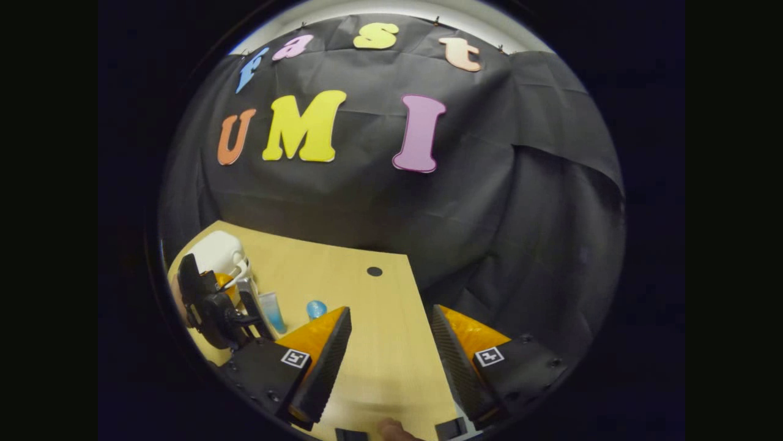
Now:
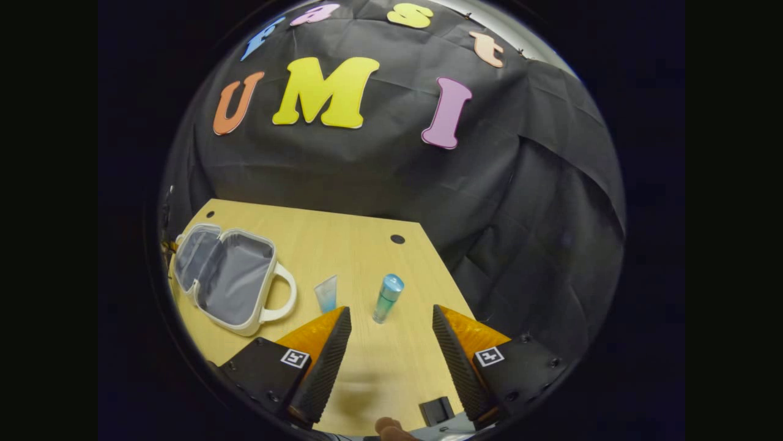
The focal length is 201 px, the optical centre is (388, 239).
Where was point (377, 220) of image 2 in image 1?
[358, 252]
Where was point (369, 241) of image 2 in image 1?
[346, 272]
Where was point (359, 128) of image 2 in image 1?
[332, 161]
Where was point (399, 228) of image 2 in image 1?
[379, 260]
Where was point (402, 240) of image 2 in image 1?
[379, 272]
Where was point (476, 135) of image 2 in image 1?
[462, 153]
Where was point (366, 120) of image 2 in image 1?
[337, 153]
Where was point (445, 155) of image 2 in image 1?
[428, 180]
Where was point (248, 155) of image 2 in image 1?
[243, 188]
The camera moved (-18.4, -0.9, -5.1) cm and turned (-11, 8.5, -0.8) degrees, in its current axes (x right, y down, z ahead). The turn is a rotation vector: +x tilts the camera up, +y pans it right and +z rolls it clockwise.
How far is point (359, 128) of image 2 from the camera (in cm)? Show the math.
In image 1: (332, 161)
Lens distortion: too large to triangulate
Estimated depth: about 60.8 cm
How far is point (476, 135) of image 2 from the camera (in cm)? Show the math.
In image 1: (462, 153)
Lens distortion: too large to triangulate
Estimated depth: about 68.0 cm
